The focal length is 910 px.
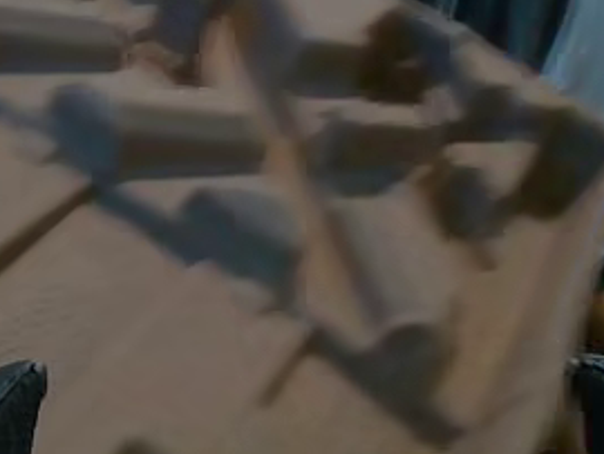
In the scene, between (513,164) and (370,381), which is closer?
(370,381)

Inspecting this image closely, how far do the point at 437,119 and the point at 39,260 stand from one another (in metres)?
0.222

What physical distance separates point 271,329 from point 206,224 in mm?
45

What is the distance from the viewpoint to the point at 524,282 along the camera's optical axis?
15.77 inches

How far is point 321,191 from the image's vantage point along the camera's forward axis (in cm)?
37.5

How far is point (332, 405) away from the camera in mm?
315

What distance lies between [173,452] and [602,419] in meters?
0.188

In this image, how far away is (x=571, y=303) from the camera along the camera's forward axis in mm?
352

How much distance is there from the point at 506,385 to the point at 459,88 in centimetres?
16.7

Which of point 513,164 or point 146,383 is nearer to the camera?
point 146,383

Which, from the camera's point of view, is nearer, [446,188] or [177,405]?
[177,405]

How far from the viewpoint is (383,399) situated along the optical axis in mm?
322

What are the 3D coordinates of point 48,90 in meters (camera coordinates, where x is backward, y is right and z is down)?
(-0.357, -0.102, -0.055)

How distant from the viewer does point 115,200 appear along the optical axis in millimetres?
339

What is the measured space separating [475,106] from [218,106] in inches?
5.65

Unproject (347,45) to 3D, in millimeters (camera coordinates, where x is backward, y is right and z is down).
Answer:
(-411, 20, -81)

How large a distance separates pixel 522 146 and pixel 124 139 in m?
0.195

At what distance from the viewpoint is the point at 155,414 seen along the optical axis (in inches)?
10.89

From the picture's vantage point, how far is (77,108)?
341mm

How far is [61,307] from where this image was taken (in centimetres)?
29.4

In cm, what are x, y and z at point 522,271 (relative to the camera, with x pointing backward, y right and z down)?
(-40.4, 9.6, 2.0)
